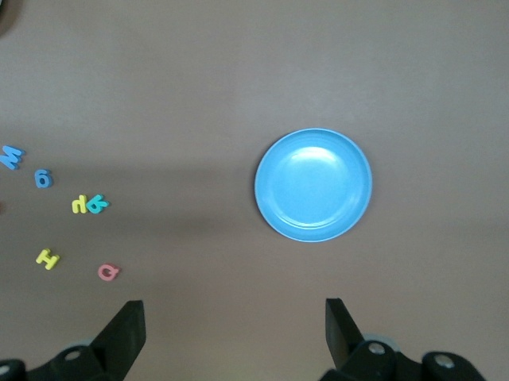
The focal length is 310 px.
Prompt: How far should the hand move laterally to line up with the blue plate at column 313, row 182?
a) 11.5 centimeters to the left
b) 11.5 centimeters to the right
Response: b

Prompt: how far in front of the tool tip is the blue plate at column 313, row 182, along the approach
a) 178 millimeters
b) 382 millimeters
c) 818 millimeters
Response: b

